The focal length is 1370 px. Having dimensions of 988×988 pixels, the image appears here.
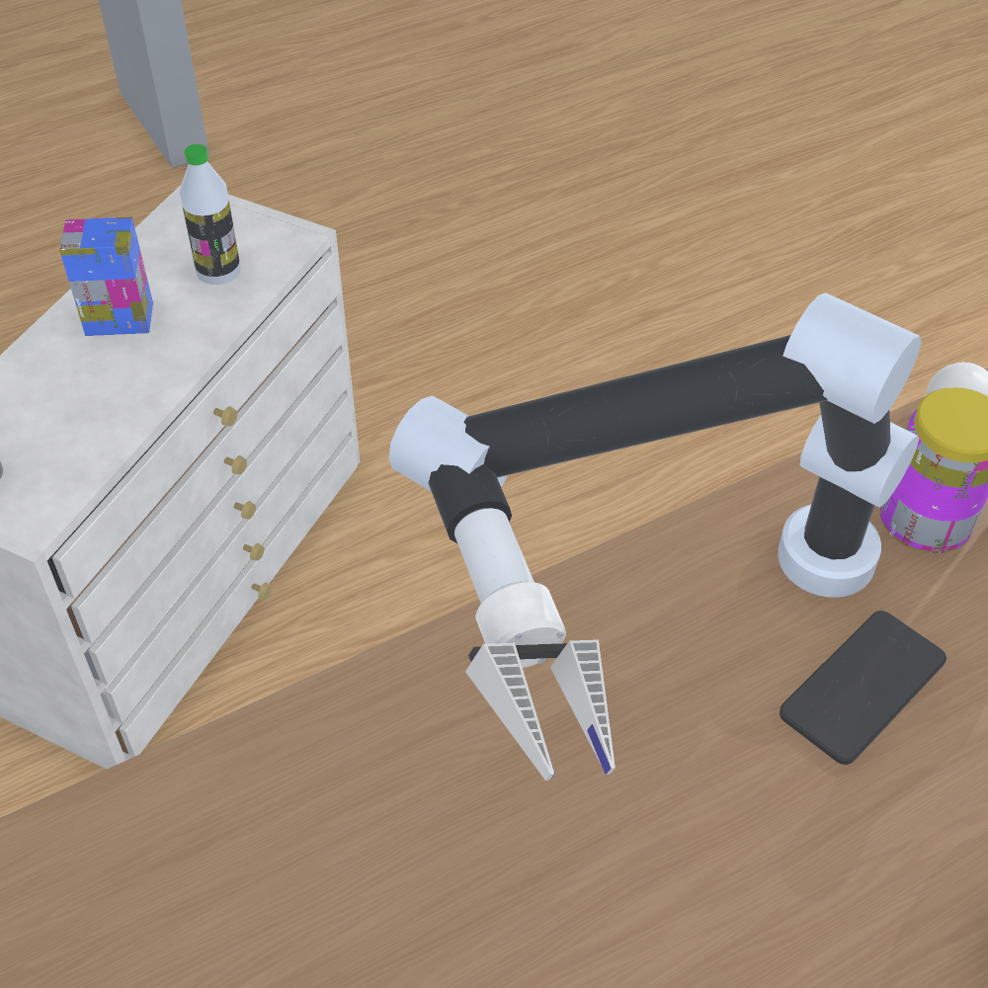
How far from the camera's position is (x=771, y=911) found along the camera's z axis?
103.0 cm

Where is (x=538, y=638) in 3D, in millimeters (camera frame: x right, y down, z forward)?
(31, 100, 951)

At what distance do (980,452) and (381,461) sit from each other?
1.43m

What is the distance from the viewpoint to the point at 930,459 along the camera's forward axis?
3.834ft

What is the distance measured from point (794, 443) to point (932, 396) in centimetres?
129.9

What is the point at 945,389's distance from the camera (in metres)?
1.20

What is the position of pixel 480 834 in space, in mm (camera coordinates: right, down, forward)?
(-10, 266, 1070)

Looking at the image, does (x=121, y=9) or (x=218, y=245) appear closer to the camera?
(x=218, y=245)

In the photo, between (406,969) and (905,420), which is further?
(905,420)

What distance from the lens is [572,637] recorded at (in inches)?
46.89

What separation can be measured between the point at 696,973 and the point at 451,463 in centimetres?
41.5

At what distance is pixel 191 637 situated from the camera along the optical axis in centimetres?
207.7

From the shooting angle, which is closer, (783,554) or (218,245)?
(783,554)

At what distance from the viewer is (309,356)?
2089 mm

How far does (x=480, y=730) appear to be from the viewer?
1.13m

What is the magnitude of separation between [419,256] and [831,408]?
1.91 metres

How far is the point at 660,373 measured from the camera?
98.6cm
